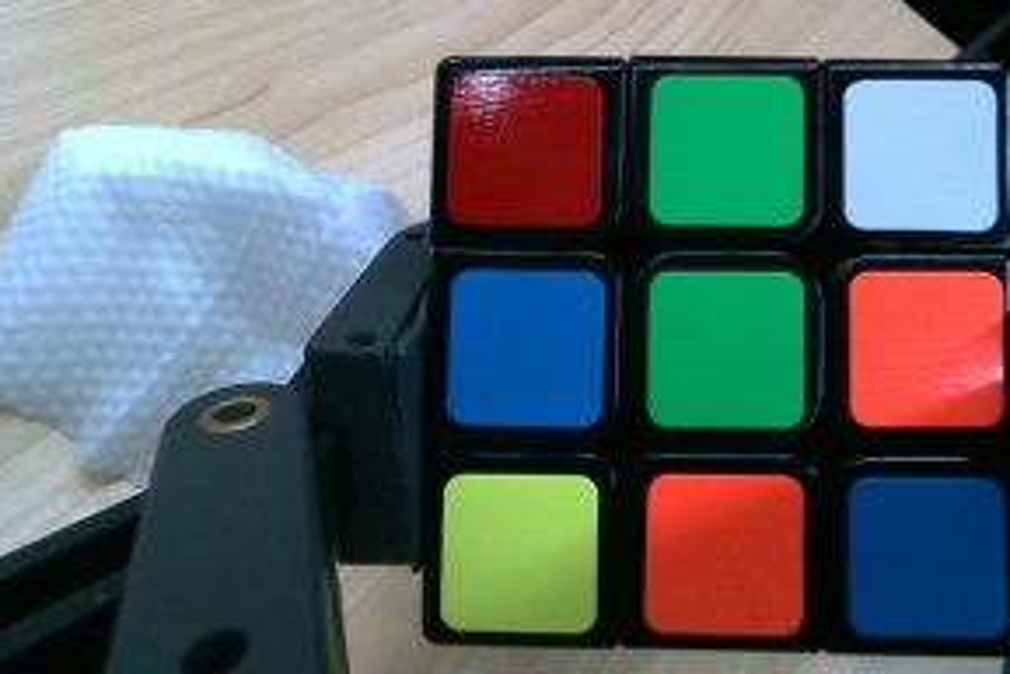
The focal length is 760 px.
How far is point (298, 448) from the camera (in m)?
0.065
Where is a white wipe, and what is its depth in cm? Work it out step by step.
Position in the image: (141, 284)
Endpoints: (78, 455), (254, 138)
Size in the image = √((254 - 78)² + (455 - 138)²) = 363 px
Real size ≈ 7.1 cm
Distance = focal length × real size / size in the image = 760 × 7.1 / 363 = 14.9 cm
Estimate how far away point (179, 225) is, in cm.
15.2
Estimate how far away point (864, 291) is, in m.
0.080
